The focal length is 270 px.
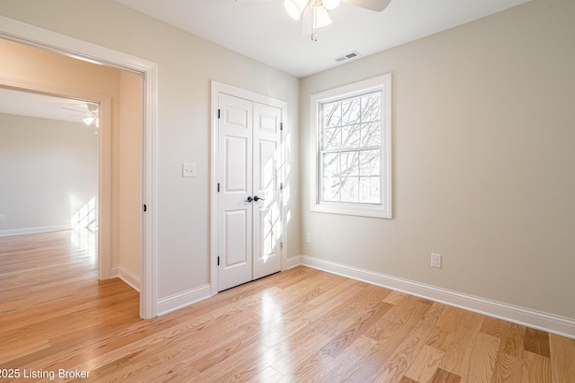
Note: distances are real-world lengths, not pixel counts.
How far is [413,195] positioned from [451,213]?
1.20ft

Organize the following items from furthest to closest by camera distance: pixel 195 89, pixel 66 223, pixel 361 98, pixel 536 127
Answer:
pixel 66 223, pixel 361 98, pixel 195 89, pixel 536 127

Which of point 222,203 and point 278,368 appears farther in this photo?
point 222,203

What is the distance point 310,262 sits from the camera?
365 cm

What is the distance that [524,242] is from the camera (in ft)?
7.15

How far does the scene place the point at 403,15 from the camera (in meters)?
2.26

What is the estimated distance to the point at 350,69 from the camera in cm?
318

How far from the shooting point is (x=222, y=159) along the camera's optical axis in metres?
2.81

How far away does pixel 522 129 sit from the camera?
2.16m

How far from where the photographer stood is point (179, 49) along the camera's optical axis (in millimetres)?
2460

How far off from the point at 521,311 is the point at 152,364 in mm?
2797

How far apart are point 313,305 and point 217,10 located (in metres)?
2.72

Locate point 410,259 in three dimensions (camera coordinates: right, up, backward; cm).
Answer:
(127, -70, -277)

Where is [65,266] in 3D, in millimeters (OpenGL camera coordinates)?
(-2984, -1013, -3583)

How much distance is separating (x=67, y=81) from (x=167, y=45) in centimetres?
142

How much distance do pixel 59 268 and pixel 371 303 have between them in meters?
3.92

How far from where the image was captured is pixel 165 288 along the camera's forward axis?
2.40m

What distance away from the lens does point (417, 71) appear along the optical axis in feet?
8.78

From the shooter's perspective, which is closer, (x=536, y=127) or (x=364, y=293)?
(x=536, y=127)

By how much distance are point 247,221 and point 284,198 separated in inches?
26.0

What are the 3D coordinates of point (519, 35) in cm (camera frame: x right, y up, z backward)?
(185, 125, -216)

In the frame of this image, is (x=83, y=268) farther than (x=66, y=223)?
No

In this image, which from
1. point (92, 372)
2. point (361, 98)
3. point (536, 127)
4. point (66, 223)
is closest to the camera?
point (92, 372)
